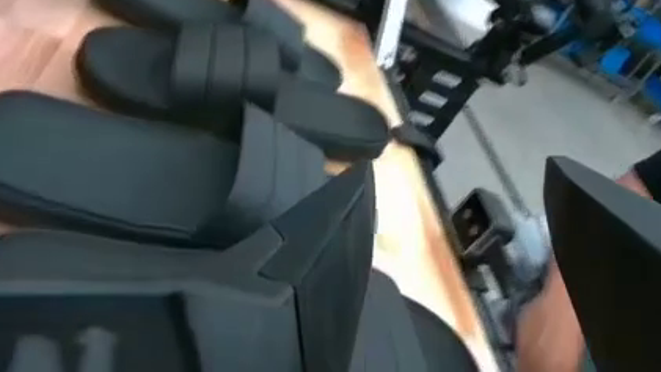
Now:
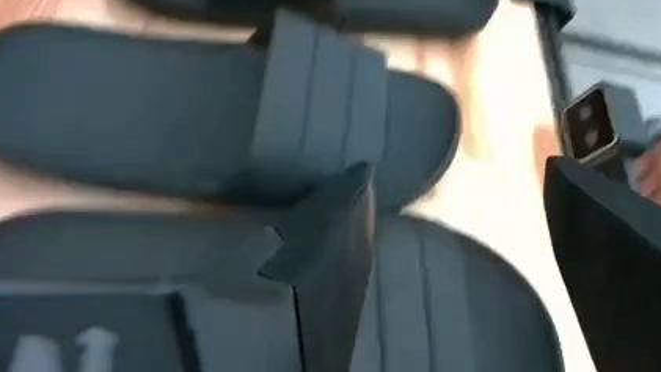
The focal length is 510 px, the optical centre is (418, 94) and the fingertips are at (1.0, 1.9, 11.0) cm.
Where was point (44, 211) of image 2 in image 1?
[32, 233]
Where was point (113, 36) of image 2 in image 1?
[95, 113]
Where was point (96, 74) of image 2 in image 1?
[81, 138]
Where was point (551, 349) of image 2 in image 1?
out of view
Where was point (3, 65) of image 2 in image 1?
out of view
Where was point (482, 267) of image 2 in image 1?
[423, 321]
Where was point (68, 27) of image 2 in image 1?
[55, 99]
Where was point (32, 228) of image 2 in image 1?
[22, 244]
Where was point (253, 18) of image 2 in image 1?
[207, 123]
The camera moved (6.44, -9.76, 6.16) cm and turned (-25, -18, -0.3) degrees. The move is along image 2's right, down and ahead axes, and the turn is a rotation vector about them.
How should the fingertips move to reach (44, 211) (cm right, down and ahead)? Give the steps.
Match in image 1: (32, 233)
Lens distortion: small
With the camera's turn undone = (32, 233) rotated by (25, 18, 0.3) degrees = (246, -1)
Shift in y = -1 - 211 = -212 px
Pixels from centre = -1 - 94 = -95 px
Depth = (focal length * move down - pixels from centre * move ahead) / shift = (510 * (-9.76) - (-95) * 6.16) / (-212) = (-4977.6 - (-585.2)) / (-212) = -4392.4 / (-212) = 20.7 cm
Right of the camera: about -15.4 cm
Down from the camera: about 4.8 cm
Offset = (right, down, depth) - fingertips = (-15.4, 4.8, 20.7) - (1.0, 1.9, 11.0) = (-16.4, 2.9, 9.7) cm
If I closed now, would that point be between the fingertips? no
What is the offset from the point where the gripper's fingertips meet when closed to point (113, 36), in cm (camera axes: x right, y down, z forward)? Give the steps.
Match in image 1: (95, 113)
Lens distortion: small
With the camera's turn undone = (95, 113) rotated by (25, 18, 0.3) degrees = (274, -111)
Shift in x = 274 - 113 = 161 px
Pixels from centre = 274 - 418 = -144 px
Depth = (focal length * move right - pixels from centre * move ahead) / shift = (510 * 6.44 - (-144) * 6.16) / 161 = (3284.4 - (-887.04)) / 161 = 4171.44 / 161 = 25.9 cm
Right of the camera = (x - centre x) * depth / focal length = (113 - 418) * 25.9 / 510 = -15.5 cm
Down from the camera = (y - centre y) * depth / focal length = (36 - 94) * 25.9 / 510 = -2.9 cm
Offset = (right, down, depth) - fingertips = (-15.5, -2.9, 25.9) - (1.0, 1.9, 11.0) = (-16.5, -4.8, 14.9) cm
If I closed now, would that point be between the fingertips? no
